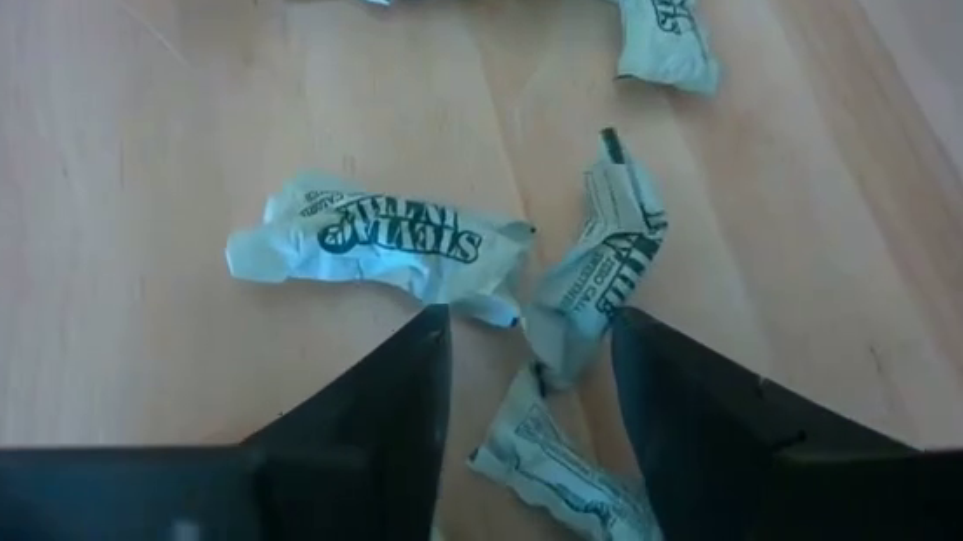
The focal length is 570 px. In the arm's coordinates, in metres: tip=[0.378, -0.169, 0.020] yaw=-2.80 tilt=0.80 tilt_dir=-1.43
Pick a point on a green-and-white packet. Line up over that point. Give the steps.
Green-and-white packet: at (341, 234)
Going straight down, the gripper lands at: (535, 331)
Gap right in the picture ≈ -0.038 m
Gap up in the picture ≈ 0.016 m
Picture right, in the arm's axes = (cos(yaw), sin(yaw)) = (cos(-2.80), sin(-2.80)) = (-0.942, -0.335)
Picture up, in the arm's axes = (-sin(yaw), cos(yaw)) = (0.335, -0.942)
Move = gap right × picture right + gap up × picture up = -0.038 × (-0.942, -0.335) + 0.016 × (0.335, -0.942) = (0.041, -0.002) m
Target = tip + move = (0.378, -0.169) + (0.041, -0.002) = (0.419, -0.171) m
Distance to move = √(0.041² + (-0.002)²) = 0.041 m
Already lined up (within 0.02 m)? 0.041 ≥ 0.02, so no
